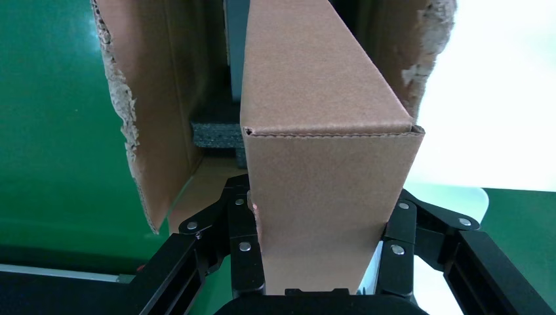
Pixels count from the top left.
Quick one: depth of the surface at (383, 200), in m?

0.105 m

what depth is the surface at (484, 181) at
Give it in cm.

50.9 cm

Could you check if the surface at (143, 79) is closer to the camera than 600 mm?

yes

